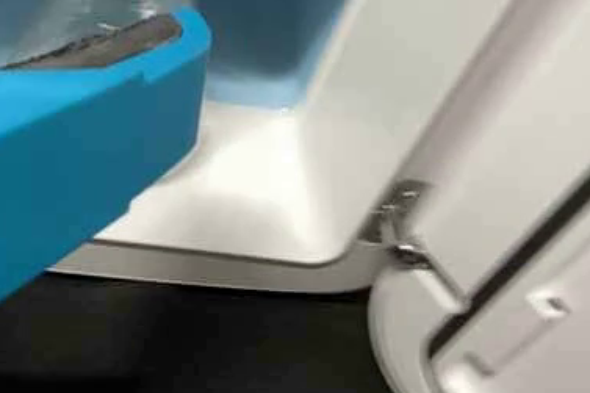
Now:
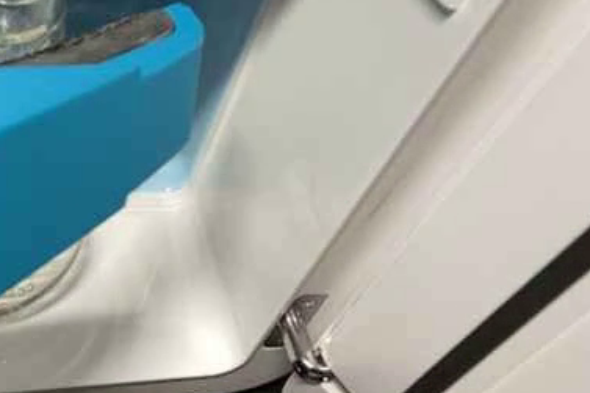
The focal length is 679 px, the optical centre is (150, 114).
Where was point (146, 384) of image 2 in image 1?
[243, 260]
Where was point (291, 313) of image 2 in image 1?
[394, 202]
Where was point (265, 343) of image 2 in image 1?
[361, 237]
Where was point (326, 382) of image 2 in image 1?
[419, 268]
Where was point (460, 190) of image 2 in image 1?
[572, 43]
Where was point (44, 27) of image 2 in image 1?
out of view
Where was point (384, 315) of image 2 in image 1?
[485, 188]
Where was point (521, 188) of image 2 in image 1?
out of view
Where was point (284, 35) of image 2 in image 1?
out of view
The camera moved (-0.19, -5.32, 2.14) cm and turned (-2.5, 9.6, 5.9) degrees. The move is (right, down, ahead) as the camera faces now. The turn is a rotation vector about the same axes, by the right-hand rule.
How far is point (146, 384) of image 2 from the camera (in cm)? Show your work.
Same point in image 1: (243, 260)
Lens distortion: small
Without the rotation = (243, 260) rotated by (2.5, -9.6, -5.9) degrees = (141, 224)
Shift in y = 224 − 384 = -160 px
Pixels from centre = 224 − 114 = 110 px
Depth = (focal length × move down − pixels from centre × move ahead) ÷ shift = (679 × (-5.32) − 110 × 2.14) ÷ (-160) = (-3612.28 − 235.4) ÷ (-160) = -3847.68 ÷ (-160) = 24.0 cm
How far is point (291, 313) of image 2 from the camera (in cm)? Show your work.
Same point in image 1: (394, 202)
Lens distortion: small
Without the rotation = (394, 202) rotated by (2.5, -9.6, -5.9) degrees = (277, 150)
Shift in y = 150 − 313 = -163 px
Pixels from centre = 150 − 114 = 36 px
Depth = (focal length × move down − pixels from centre × move ahead) ÷ shift = (679 × (-5.32) − 36 × 2.14) ÷ (-163) = (-3612.28 − 77.04) ÷ (-163) = -3689.32 ÷ (-163) = 22.6 cm
